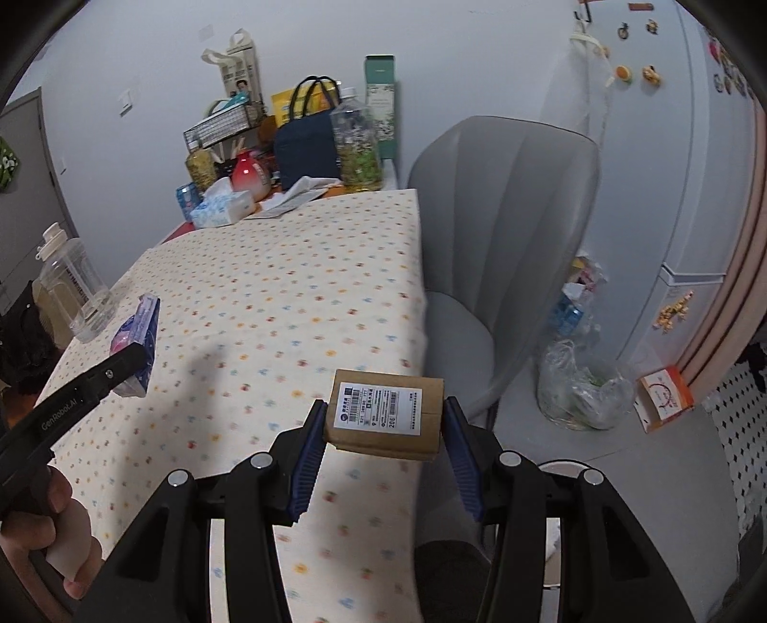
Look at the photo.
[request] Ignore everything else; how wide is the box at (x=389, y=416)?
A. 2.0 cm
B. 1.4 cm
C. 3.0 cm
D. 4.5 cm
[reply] D
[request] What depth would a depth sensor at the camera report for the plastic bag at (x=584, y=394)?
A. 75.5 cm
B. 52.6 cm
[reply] A
